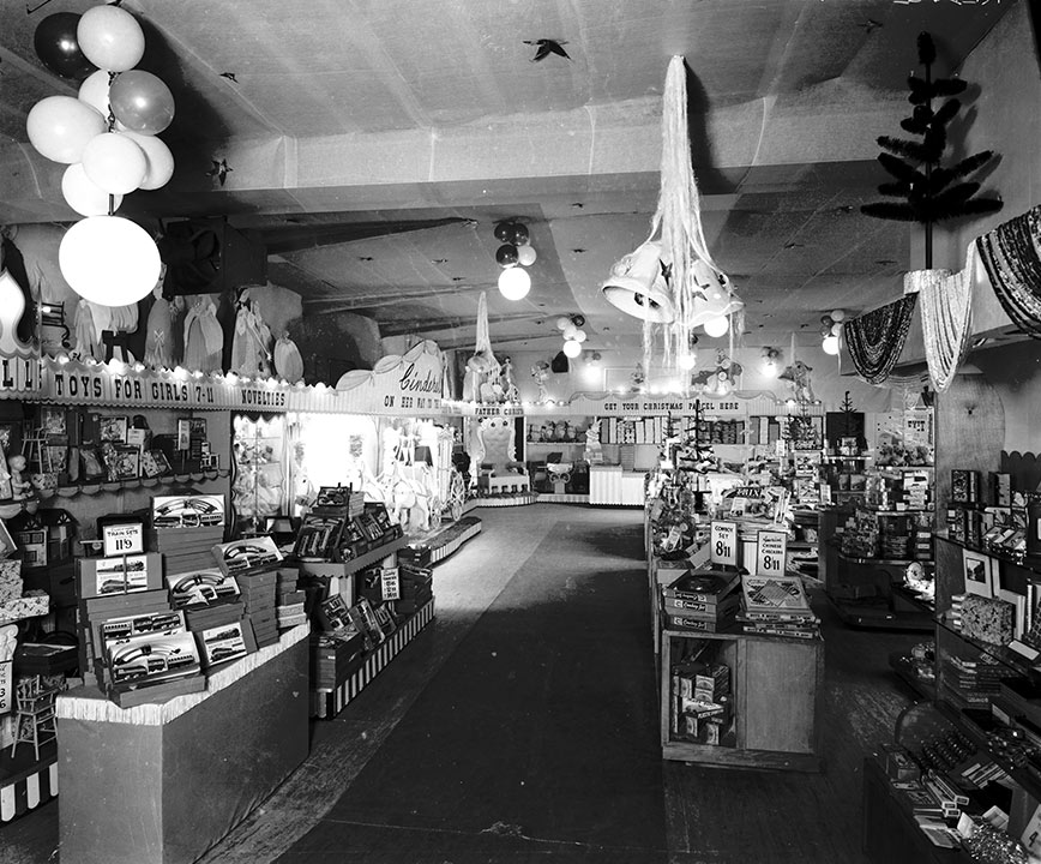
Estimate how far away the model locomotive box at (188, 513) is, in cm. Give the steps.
Edges: (151, 512), (225, 510)
True span: about 36.9 cm
Apparent span = sqrt((225 - 151)^2 + (512 - 510)^2) = 74 px
Focal length: about 700 px
Depth = focal length * true span / apparent span = 700 * 36.9 / 74 = 349.1 cm
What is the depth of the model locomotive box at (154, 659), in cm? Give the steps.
Edges: (107, 668), (198, 650)
True span: about 36.9 cm
Apparent span = sqrt((198 - 107)^2 + (668 - 650)^2) = 93 px
Depth = focal length * true span / apparent span = 700 * 36.9 / 93 = 277.7 cm
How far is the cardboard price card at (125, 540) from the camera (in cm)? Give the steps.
Edges: (102, 539), (143, 539)
True span: about 18.1 cm
Apparent span = 143 - 102 = 41 px
Depth = focal length * true span / apparent span = 700 * 18.1 / 41 = 309.0 cm
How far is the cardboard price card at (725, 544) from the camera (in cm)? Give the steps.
Edges: (725, 521), (724, 566)
True span: about 29.6 cm
Apparent span = sqrt((725 - 724)^2 + (566 - 521)^2) = 45 px
Depth = focal length * true span / apparent span = 700 * 29.6 / 45 = 460.4 cm
